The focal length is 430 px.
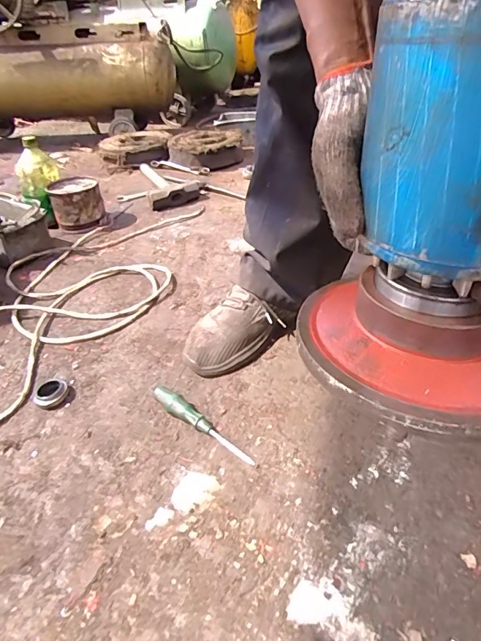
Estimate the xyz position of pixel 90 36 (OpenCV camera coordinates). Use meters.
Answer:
(-0.508, -0.959, 1.348)

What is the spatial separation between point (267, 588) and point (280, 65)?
50.6 centimetres

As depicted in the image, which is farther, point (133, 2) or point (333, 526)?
point (133, 2)

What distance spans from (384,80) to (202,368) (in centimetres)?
42.6

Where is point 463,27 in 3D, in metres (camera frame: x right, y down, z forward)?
(0.114, -0.149, 0.203)

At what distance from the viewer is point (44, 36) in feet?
4.440

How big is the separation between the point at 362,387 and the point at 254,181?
0.343 metres

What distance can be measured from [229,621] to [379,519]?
0.162 metres

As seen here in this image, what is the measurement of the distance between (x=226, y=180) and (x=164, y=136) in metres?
0.342

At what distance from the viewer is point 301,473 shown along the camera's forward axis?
0.476 metres

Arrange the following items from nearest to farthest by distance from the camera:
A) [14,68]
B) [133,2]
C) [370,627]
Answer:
[370,627] → [14,68] → [133,2]

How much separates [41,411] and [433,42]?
0.573m

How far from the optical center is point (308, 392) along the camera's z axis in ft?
1.848

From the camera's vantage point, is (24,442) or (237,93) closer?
(24,442)

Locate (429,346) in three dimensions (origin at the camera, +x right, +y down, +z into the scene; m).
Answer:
(0.137, 0.017, 0.316)

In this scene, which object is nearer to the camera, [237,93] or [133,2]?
[133,2]

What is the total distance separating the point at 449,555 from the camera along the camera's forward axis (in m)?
0.406

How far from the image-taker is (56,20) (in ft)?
4.598

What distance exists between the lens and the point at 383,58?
0.247 m

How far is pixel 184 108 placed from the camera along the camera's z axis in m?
1.723

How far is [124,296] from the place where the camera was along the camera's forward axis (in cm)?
77.0

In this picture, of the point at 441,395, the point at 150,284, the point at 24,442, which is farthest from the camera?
the point at 150,284

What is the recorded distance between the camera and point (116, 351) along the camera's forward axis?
0.656m
